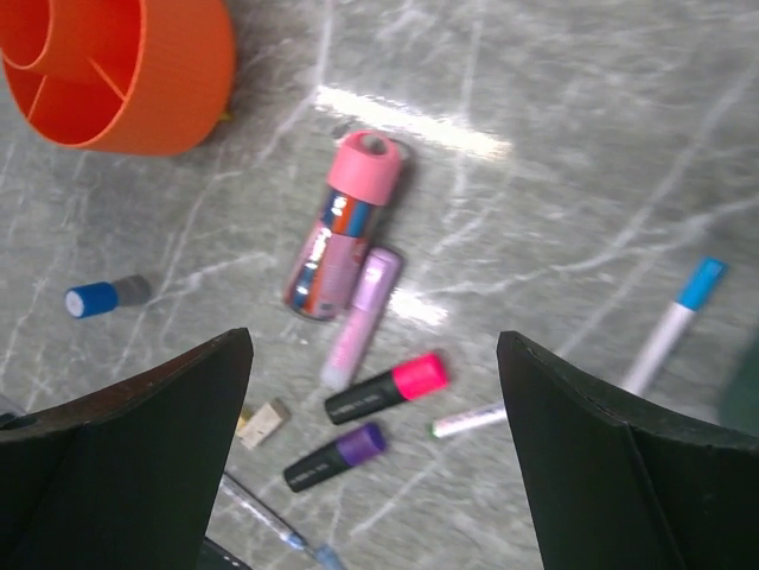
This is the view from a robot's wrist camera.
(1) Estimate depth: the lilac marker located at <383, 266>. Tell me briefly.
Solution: Looks like 32.7 cm.
